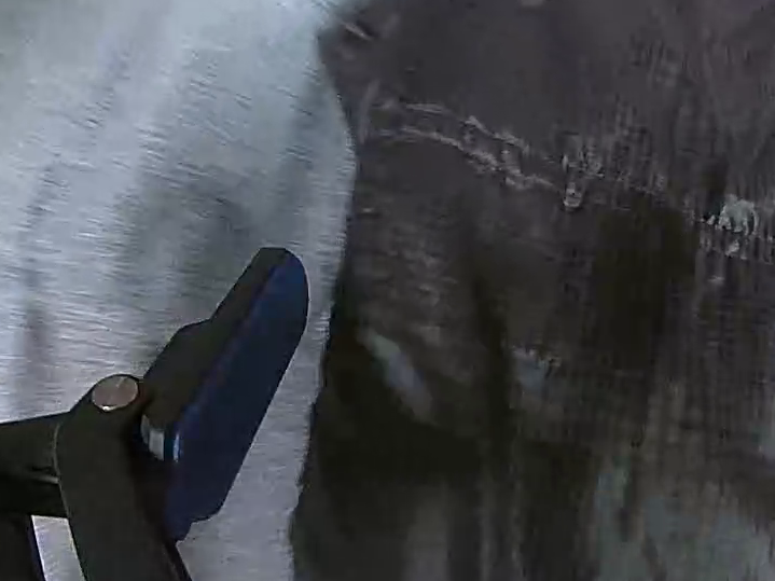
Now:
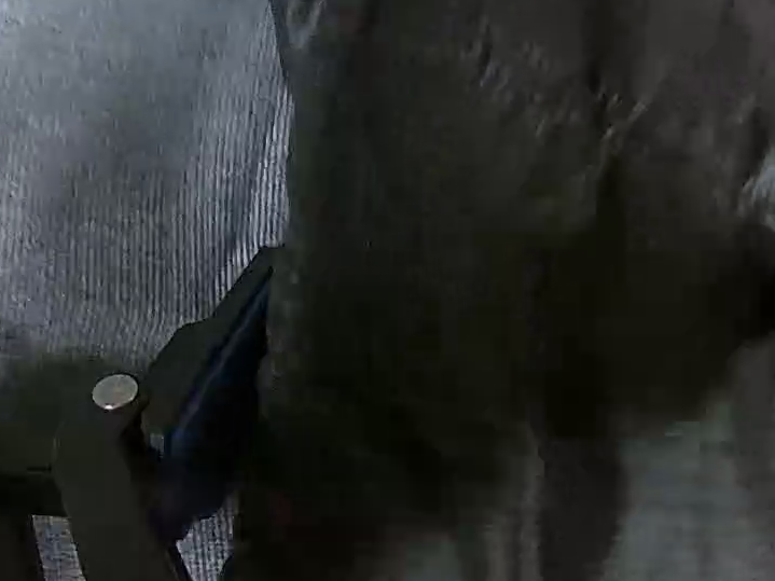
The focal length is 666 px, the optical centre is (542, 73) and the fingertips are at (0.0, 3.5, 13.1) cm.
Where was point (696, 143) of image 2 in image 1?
[655, 191]
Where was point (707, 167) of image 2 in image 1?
[669, 208]
